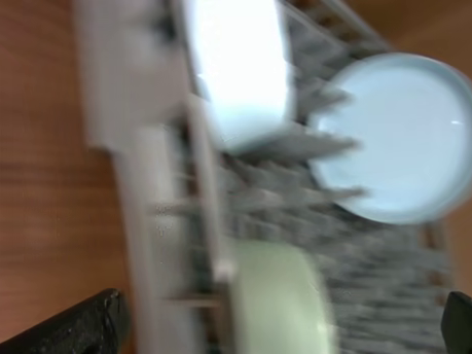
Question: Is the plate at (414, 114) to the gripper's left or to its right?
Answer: Right

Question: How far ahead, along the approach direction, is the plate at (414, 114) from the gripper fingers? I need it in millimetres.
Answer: Approximately 306 mm

